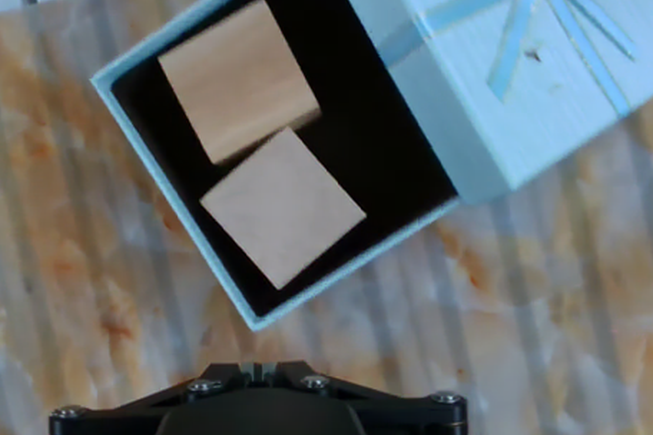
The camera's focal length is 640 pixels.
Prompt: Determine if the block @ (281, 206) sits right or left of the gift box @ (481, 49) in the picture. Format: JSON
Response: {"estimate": "left"}

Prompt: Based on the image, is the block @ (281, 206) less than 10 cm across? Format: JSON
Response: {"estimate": true}

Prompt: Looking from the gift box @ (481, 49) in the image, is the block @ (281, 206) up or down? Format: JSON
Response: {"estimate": "down"}

